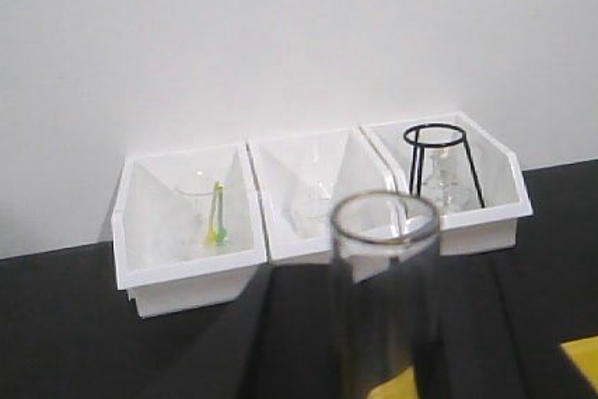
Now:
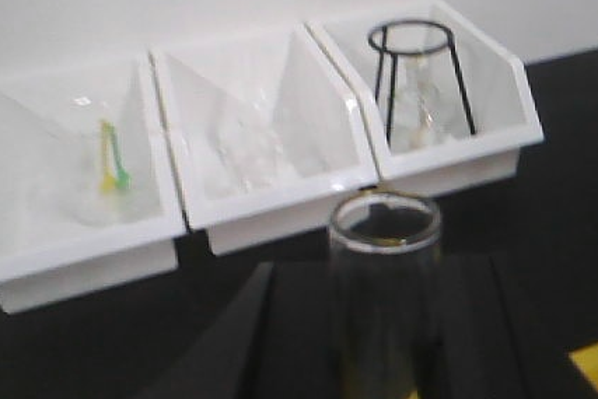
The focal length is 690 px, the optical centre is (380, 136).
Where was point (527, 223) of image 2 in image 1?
[519, 276]
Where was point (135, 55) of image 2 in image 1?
[236, 144]
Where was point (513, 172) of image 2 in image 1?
[513, 243]
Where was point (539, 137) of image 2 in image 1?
[529, 213]
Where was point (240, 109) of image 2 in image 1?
[307, 189]
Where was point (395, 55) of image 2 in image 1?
[423, 146]
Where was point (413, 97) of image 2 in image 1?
[438, 182]
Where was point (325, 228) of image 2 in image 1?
hidden
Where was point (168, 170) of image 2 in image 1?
[259, 217]
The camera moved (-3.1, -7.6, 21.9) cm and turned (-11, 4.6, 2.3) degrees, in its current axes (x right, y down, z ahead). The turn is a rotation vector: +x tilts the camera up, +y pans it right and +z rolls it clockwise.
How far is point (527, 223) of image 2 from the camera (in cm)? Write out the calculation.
In image 1: (519, 276)
Lens distortion: small
With the camera's turn undone = (519, 276) rotated by (11, -4.6, -2.3) degrees = (463, 136)
Disparity in y = 136 - 223 = -87 px
Pixels from centre = 136 - 136 = 0 px
Depth = (focal length · move down - pixels from centre · move ahead) / disparity = (690 · (-7.6) - 0 · 21.9) / (-87) = (-5244 - 0) / (-87) = -5244 / (-87) = 60.3 cm
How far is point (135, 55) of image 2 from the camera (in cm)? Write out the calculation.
In image 1: (236, 144)
Lens distortion: small
With the camera's turn undone = (236, 144) rotated by (11, -4.6, -2.3) degrees = (172, 16)
Disparity in y = 16 - 55 = -39 px
Pixels from centre = 16 - 136 = -120 px
Depth = (focal length · move down - pixels from centre · move ahead) / disparity = (690 · (-7.6) - (-120) · 21.9) / (-39) = (-5244 - (-2628)) / (-39) = -2616 / (-39) = 67.1 cm
